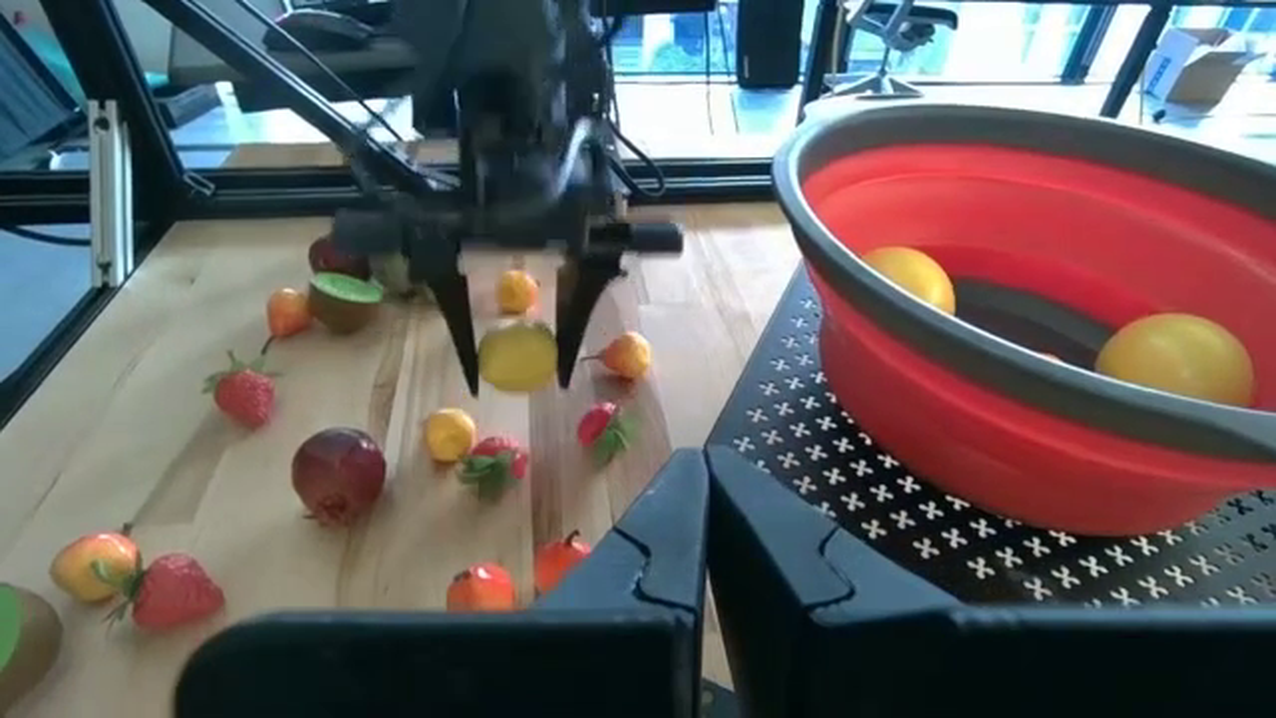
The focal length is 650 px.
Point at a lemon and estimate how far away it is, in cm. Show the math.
Location: (515, 348)
Endpoints: (479, 358), (557, 358)
Apparent span = 557 - 479 = 78 px
True span ≈ 4.3 cm
Depth = focal length · true span / apparent span = 650 · 4.3 / 78 = 35.8 cm
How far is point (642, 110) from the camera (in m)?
3.206
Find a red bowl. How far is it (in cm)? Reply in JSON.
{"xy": [1057, 206], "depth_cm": 27.0}
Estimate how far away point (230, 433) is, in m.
0.396
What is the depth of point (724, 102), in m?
3.353
